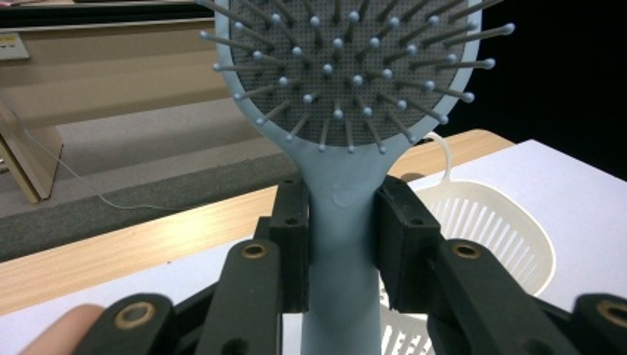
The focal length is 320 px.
depth from camera for the spot at pixel (49, 188)
Use m. Leave out the unit.
Answer: 1.502
the depth at the spot at pixel (296, 58), in m? Leave out the unit.
Answer: 0.080
Please tell me the depth of the spot at pixel (252, 101) as seen from the camera. Use m. Leave out the unit.
Answer: 0.084
How far is the spot at pixel (24, 49) from where the picture was taken, in m? Leave out the unit.
Answer: 1.161
Depth check: which is nearer the camera, the spot at pixel (434, 105) or the spot at pixel (604, 142)?
Answer: spot at pixel (434, 105)
How far does the spot at pixel (423, 30) lie from the point of view of this shot, in m? Leave out the unit.
Answer: 0.073
